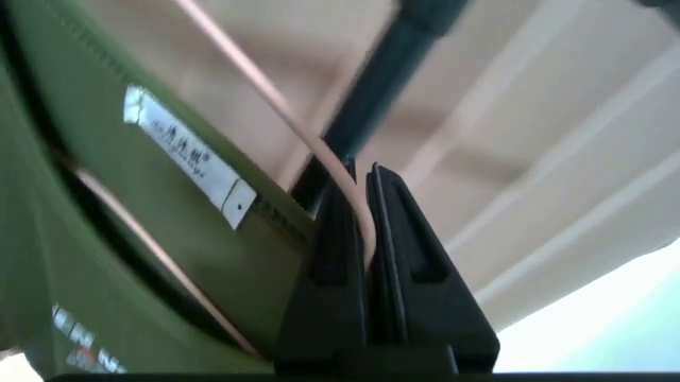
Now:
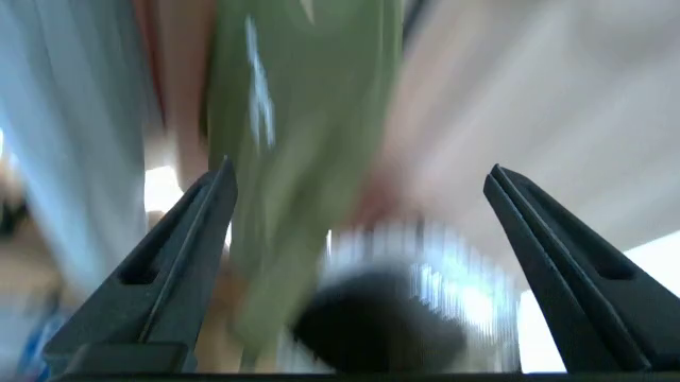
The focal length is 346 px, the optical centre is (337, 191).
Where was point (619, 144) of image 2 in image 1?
[481, 253]
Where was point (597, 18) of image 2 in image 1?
[457, 168]
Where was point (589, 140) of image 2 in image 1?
[456, 253]
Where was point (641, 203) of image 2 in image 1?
[500, 291]
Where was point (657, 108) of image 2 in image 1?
[507, 225]
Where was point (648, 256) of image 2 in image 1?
[511, 330]
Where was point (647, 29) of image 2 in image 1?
[497, 173]
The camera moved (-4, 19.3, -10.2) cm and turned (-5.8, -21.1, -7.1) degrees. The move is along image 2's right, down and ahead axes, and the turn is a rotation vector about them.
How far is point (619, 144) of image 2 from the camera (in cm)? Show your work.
Match in image 1: (481, 253)
Lens distortion: small
Without the rotation = (481, 253) rotated by (5.8, 21.1, 7.1) degrees = (652, 259)
Disparity in y = 259 - 144 = 115 px
Pixels from centre = 259 - 191 = 68 px
Depth = (focal length · move down - pixels from centre · move ahead) / disparity = (346 · 19.3 - 68 · (-10.2)) / 115 = (6677.8 - (-693.6)) / 115 = 7371.4 / 115 = 64.1 cm
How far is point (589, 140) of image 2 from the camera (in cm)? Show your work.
Match in image 1: (456, 253)
Lens distortion: small
Without the rotation = (456, 253) rotated by (5.8, 21.1, 7.1) degrees = (615, 253)
Disparity in y = 253 - 140 = 113 px
Pixels from centre = 253 - 191 = 62 px
Depth = (focal length · move down - pixels from centre · move ahead) / disparity = (346 · 19.3 - 62 · (-10.2)) / 113 = (6677.8 - (-632.4)) / 113 = 7310.2 / 113 = 64.7 cm
